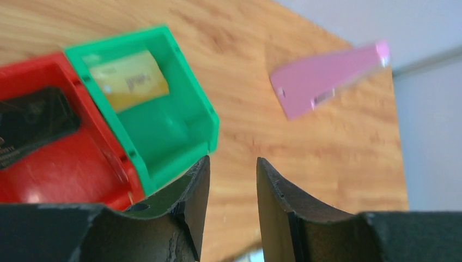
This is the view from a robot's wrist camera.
Along where the gripper points, the separation between its tips and the red tray near (79,170) is 6.2 cm.
Measured left/right from the fingertips, the red tray near (79,170) sits 18.9 cm left.
The gap between the jaw tips and the tan credit card is about 22.5 cm.
The left-right offset of the green tray near (165,130) with respect to the end effector is 10.3 cm left.
